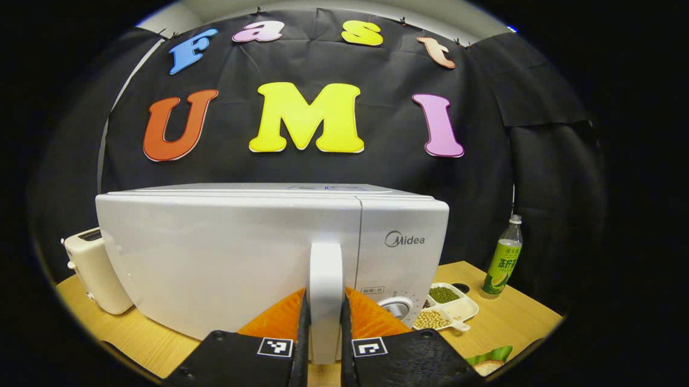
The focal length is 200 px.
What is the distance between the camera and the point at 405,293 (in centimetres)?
13.5

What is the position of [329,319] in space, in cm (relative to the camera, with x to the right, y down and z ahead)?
(-0.8, 9.3, 10.1)

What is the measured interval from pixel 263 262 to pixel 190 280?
7.7cm

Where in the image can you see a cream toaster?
(92,269)

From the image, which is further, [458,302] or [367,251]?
[458,302]

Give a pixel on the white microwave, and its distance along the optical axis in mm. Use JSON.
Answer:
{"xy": [226, 251], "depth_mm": 112}

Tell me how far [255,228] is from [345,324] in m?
0.087

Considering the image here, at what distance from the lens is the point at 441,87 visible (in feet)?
2.094

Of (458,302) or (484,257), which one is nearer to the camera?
(458,302)

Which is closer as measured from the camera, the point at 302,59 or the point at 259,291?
the point at 259,291

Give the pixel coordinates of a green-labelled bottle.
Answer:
(502, 262)

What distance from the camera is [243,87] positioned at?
0.509 metres

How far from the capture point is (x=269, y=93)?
0.528m

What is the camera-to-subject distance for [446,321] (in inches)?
8.91

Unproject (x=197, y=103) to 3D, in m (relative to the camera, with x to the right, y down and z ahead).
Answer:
(-0.502, -0.379, 0.467)

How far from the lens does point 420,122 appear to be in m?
0.607

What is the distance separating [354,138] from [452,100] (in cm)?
50.0

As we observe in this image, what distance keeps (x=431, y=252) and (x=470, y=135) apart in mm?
736

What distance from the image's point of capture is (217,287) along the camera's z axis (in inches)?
4.41

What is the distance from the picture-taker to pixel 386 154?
58.5 cm
